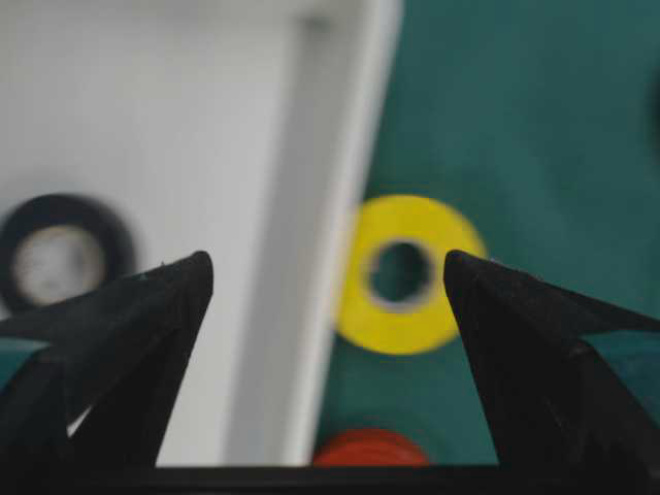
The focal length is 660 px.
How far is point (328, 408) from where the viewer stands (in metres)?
0.33

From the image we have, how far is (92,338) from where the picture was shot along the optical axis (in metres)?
0.10

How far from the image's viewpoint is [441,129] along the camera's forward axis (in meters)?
0.32

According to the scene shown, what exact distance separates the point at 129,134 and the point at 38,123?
4.6cm

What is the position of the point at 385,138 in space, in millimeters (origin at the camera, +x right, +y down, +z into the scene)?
(31, -51, 322)

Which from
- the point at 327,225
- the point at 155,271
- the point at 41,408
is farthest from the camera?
the point at 327,225

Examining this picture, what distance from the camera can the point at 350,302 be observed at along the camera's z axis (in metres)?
0.31

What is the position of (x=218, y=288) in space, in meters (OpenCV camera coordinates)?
(-0.052, 0.023, 0.328)

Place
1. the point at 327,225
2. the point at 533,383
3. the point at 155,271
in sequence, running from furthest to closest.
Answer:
the point at 327,225 → the point at 155,271 → the point at 533,383

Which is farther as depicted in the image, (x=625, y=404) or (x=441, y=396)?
(x=441, y=396)

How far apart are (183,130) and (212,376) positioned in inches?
4.89

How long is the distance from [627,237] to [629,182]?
0.090 feet

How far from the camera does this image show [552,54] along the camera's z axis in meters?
0.32

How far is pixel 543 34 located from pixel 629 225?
0.337 ft

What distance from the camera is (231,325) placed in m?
0.33

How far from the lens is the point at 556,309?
4.57 inches

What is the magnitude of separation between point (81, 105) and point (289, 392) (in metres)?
0.17

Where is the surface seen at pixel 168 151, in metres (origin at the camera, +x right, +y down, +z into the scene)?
(-0.076, -0.045, 0.325)

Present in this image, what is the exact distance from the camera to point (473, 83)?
1.049 ft

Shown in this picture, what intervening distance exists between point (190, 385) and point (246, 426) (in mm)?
36

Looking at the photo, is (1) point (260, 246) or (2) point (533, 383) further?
(1) point (260, 246)

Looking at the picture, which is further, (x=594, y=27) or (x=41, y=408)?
(x=594, y=27)

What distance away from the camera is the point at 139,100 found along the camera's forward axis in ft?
1.06
